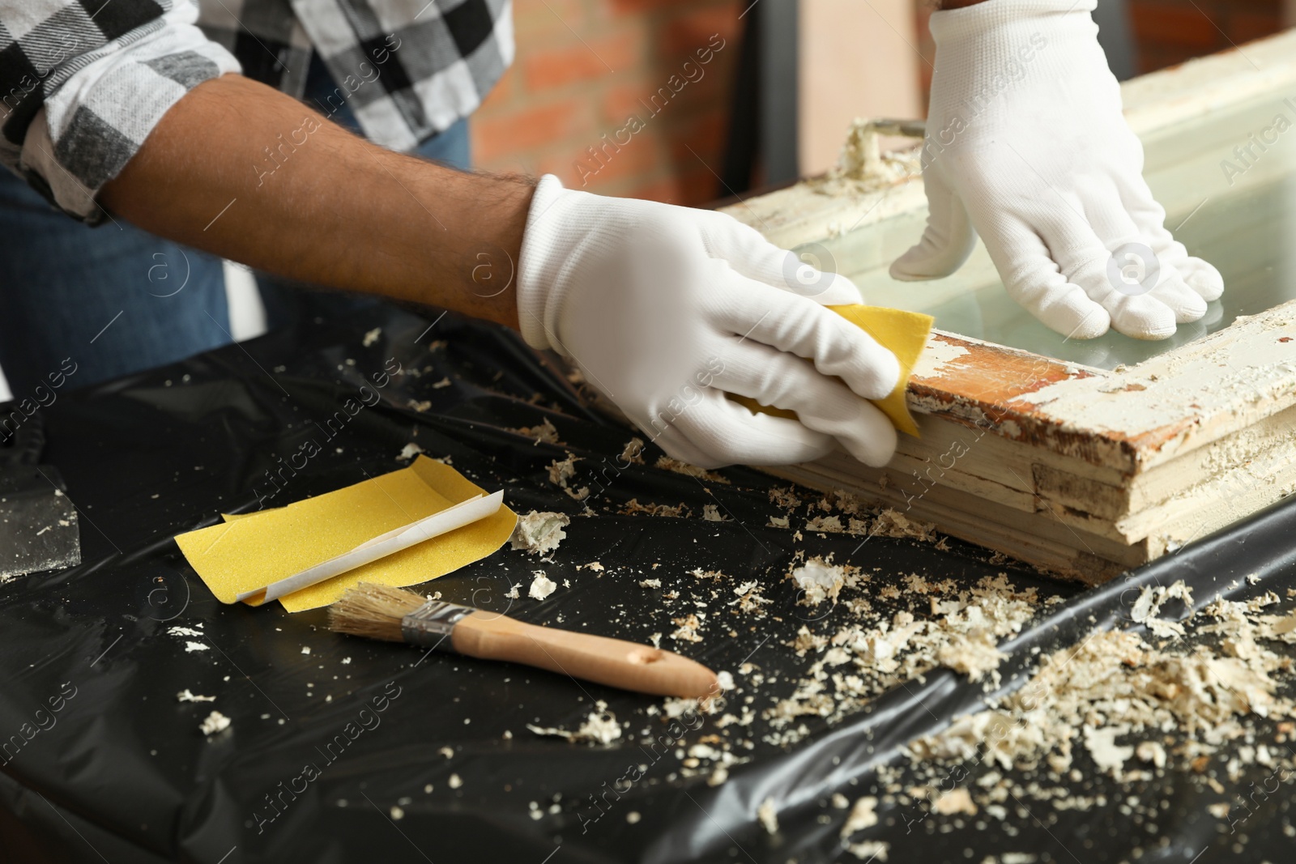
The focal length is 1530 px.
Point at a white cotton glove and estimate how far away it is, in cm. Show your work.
Position in the image: (701, 330)
Edges: (522, 237), (893, 432)
Size in the image = √((893 - 522)² + (432 - 237)²) = 419 px
Actual size ≈ 20.1 cm
Distance = focal length × actual size / size in the image = 1530 × 20.1 / 419 = 73.4 cm
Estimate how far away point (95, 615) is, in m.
0.731
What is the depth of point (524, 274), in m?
0.755
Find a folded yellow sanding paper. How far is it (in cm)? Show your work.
Position in the image: (343, 531)
Edges: (191, 563), (509, 511)
Size in the image = √((509 - 191)² + (563 - 511)²) = 322 px
Actual size ≈ 16.4 cm
Distance = focal length × actual size / size in the image = 1530 × 16.4 / 322 = 77.9 cm
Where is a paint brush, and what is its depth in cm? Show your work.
Position in the image: (515, 640)
Edges: (332, 605), (717, 683)
Size in the image = √((717 - 332)² + (683 - 605)²) = 393 px
Actual size ≈ 17.0 cm
Distance = focal length × actual size / size in the image = 1530 × 17.0 / 393 = 66.2 cm
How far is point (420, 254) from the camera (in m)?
0.788
